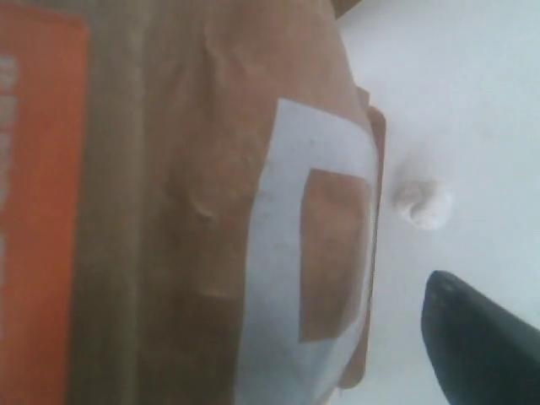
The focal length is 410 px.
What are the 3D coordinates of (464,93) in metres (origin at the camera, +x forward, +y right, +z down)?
(0.183, 0.085, -0.040)

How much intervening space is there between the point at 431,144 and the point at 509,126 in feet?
0.105

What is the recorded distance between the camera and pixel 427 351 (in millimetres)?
97

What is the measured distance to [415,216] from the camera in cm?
18.0

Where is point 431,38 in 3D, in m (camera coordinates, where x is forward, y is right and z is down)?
(0.188, 0.073, -0.065)

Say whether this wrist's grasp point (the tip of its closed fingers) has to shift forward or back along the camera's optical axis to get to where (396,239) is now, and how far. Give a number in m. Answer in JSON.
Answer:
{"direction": "forward", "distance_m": 0.060}

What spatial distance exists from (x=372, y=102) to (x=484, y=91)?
1.85 inches

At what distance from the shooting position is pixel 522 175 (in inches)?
6.88

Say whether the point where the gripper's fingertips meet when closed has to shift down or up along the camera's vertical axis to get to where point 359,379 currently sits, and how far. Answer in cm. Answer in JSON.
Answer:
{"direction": "down", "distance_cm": 4.9}

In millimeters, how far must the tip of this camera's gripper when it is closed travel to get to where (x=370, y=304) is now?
76

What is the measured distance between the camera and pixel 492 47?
183 mm

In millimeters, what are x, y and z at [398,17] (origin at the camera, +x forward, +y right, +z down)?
(192, 60, -77)

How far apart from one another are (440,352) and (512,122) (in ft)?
0.413

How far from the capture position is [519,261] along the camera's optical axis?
0.561 ft

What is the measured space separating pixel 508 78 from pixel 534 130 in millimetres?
25

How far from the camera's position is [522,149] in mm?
176

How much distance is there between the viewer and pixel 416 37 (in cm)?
19.0

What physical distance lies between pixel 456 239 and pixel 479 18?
0.098 m

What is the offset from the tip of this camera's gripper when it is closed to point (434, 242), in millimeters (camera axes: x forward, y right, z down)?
(58, 71, -7)

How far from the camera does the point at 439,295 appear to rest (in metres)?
0.101

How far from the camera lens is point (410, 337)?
10.6 centimetres

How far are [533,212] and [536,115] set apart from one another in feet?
0.134
